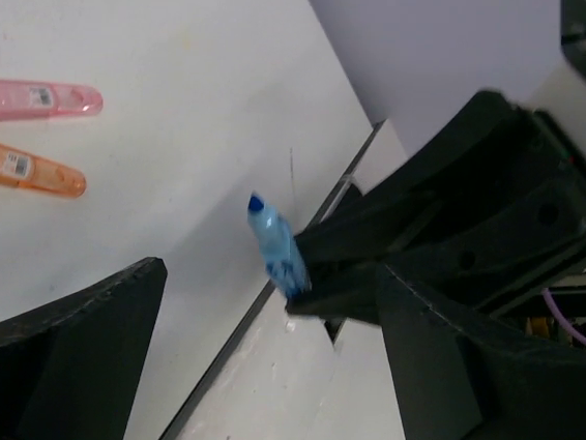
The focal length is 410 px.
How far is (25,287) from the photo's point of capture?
0.879 feet

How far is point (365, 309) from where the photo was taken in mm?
189

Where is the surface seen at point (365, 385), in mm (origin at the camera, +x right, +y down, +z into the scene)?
(99, 225, 549)

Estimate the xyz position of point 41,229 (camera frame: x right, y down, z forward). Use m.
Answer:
(-0.178, 0.007, 0.282)

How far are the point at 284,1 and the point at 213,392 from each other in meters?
0.497

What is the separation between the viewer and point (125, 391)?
0.387ft

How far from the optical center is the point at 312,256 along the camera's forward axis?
19.4cm

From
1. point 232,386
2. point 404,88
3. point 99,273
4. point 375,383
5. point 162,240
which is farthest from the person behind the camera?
point 404,88

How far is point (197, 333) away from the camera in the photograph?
0.363 metres

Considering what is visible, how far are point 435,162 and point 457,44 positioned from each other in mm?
505

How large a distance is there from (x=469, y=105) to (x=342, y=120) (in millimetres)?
457

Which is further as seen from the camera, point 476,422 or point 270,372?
point 270,372

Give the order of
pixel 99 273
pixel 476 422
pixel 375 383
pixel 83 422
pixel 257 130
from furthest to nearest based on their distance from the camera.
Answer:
pixel 375 383, pixel 257 130, pixel 99 273, pixel 83 422, pixel 476 422

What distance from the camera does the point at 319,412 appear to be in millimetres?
466

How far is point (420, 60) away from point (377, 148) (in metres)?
0.146

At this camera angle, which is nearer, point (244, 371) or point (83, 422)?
point (83, 422)

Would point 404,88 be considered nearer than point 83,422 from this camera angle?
No

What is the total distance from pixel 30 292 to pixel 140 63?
21.8 centimetres

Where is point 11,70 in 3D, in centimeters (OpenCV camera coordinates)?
(-20.1, -10.7, 28.4)

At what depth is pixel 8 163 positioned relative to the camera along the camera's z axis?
0.262 meters

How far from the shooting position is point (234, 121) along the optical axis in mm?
444

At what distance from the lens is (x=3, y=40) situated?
284 millimetres

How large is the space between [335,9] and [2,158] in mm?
535
